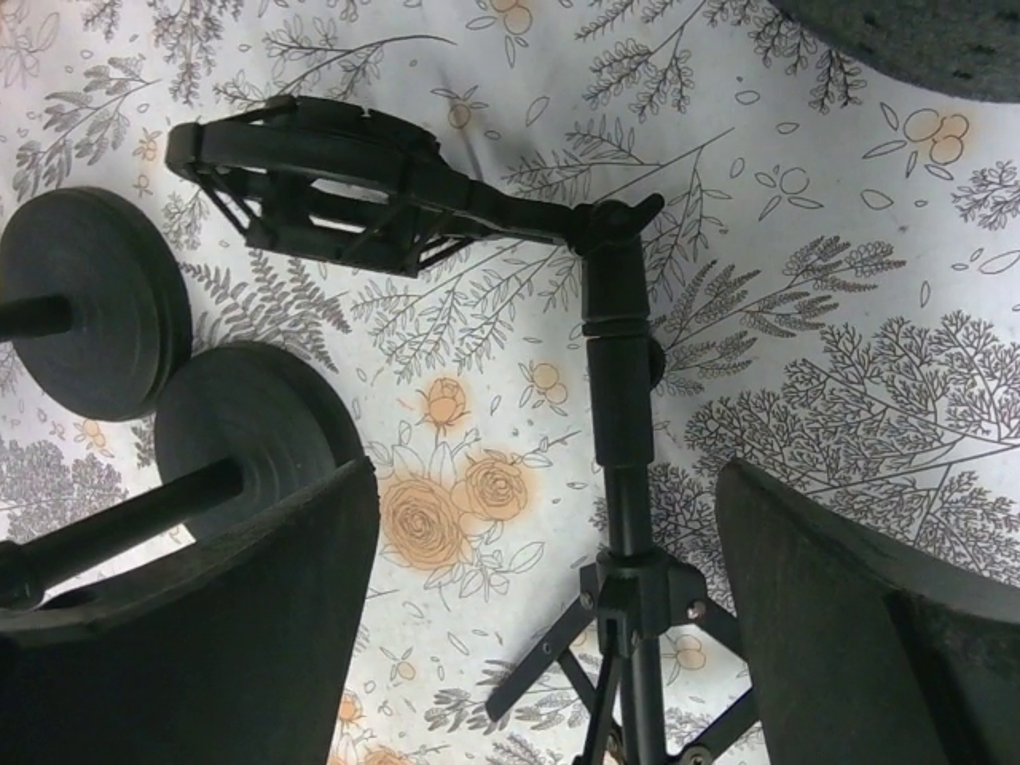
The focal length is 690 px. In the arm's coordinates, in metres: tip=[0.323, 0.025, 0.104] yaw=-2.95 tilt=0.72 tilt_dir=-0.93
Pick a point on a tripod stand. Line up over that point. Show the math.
Tripod stand: at (263, 155)
Where the gripper would land: (626, 403)
Error right in the picture ≈ -0.074 m
Error up in the picture ≈ 0.069 m
Picture right, in the arm's axes = (cos(yaw), sin(yaw)) = (cos(-2.95), sin(-2.95)) = (-0.982, -0.190)
Picture up, in the arm's axes = (-sin(yaw), cos(yaw)) = (0.190, -0.982)
Move = error right × picture right + error up × picture up = -0.074 × (-0.982, -0.190) + 0.069 × (0.190, -0.982) = (0.086, -0.054) m
New position = tip + move = (0.323, 0.025) + (0.086, -0.054) = (0.409, -0.029) m
Length of the move = √(0.086² + (-0.054)²) = 0.102 m
Already lined up (within 0.02 m)? 0.102 ≥ 0.02, so no
